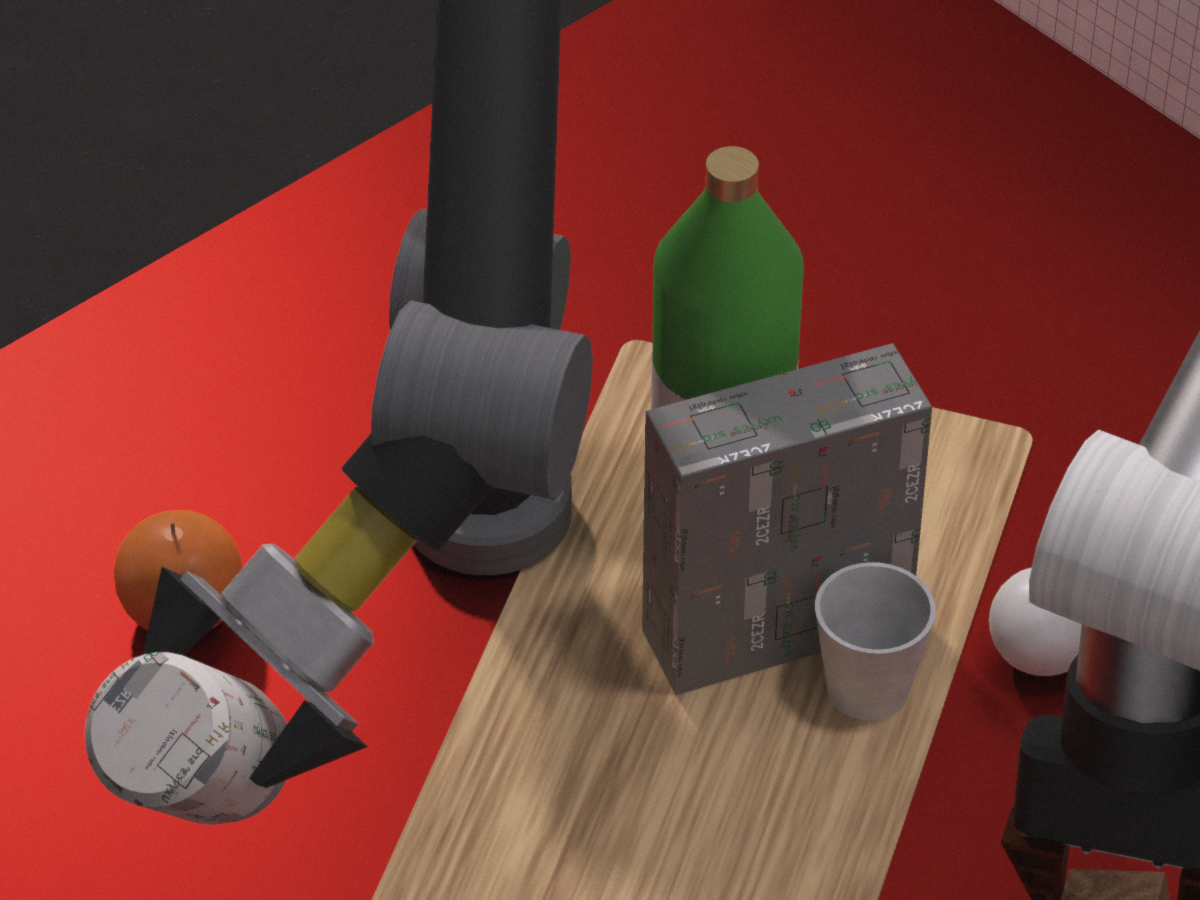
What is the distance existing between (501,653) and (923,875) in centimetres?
30.0

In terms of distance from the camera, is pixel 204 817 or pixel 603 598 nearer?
pixel 204 817

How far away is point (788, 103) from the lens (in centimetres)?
266.7

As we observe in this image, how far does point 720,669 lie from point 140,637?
1.175 ft

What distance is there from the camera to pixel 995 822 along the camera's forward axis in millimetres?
2228

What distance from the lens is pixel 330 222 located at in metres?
2.582

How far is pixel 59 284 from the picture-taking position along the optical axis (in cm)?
362.4

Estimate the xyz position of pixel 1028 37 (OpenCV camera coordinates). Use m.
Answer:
(0.308, -0.297, 2.717)

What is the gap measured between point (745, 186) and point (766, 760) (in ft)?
1.154

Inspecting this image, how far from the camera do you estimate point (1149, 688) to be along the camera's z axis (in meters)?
1.688

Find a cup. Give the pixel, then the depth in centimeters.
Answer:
(872, 637), 229.9 centimeters

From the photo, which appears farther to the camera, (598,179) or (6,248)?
(6,248)

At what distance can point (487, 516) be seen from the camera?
2.346 m

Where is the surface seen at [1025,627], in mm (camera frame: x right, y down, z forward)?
(255, 106, 2262)

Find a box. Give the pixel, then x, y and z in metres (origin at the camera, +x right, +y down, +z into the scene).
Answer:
(775,508), at (0.102, 0.034, 2.201)

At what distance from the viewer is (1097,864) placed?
2207mm

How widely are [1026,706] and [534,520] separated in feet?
1.063

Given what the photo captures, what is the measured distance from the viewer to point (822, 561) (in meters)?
2.252

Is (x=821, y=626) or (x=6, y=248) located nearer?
(x=821, y=626)
